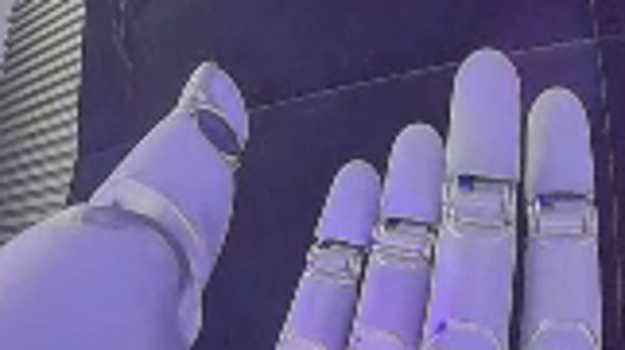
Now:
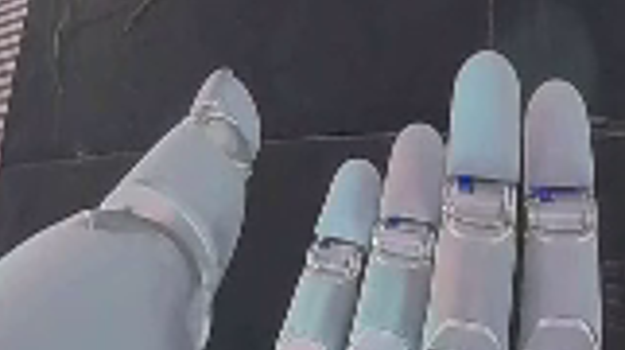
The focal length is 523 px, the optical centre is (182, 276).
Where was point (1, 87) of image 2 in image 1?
[70, 78]
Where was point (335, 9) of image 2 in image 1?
out of view
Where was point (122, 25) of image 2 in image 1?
out of view
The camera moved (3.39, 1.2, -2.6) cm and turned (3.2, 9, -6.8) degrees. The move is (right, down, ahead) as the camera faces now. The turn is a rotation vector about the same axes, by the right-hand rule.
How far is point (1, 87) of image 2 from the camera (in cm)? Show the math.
In image 1: (70, 78)
Lens distortion: too large to triangulate
Depth by eye ≈ 127.8 cm
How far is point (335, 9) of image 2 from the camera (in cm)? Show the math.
In image 1: out of view, so can't triangulate
Depth by eye ≈ 77.4 cm
